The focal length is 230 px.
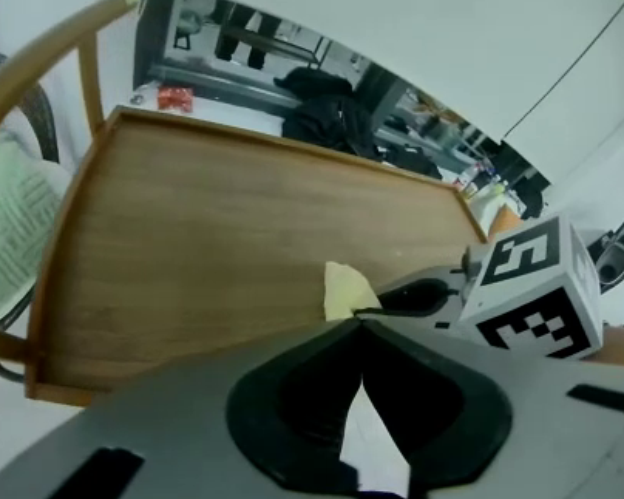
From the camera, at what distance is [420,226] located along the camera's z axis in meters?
0.360

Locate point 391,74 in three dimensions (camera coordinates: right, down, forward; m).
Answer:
(0.292, -0.679, 0.713)

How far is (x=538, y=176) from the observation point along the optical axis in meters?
1.683

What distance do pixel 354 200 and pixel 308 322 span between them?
185 mm

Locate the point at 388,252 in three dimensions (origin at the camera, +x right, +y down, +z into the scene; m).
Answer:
(0.103, 0.006, 0.306)

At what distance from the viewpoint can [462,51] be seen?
0.547 meters

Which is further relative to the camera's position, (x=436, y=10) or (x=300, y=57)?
(x=300, y=57)

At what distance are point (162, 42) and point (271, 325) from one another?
1.062 meters

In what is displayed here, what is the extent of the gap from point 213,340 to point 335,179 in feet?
0.827

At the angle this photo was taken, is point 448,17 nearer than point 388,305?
No

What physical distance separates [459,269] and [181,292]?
24.5 centimetres

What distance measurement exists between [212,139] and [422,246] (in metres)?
0.335

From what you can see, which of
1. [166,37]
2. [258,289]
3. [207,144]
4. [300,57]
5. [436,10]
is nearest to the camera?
[258,289]

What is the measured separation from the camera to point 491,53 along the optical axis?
0.537 metres

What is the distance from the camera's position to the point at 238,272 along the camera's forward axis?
22.1 centimetres

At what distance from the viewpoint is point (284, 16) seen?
457mm

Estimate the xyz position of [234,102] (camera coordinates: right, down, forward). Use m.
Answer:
(-0.309, -0.527, 0.755)

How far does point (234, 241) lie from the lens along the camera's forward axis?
0.232 meters

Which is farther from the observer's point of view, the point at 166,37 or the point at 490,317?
the point at 166,37

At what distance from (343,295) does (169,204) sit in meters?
0.194

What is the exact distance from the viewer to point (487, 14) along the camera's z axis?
0.406 meters

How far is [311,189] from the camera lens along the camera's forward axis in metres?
0.302

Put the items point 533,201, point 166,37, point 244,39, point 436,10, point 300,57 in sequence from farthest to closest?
point 533,201
point 300,57
point 244,39
point 166,37
point 436,10
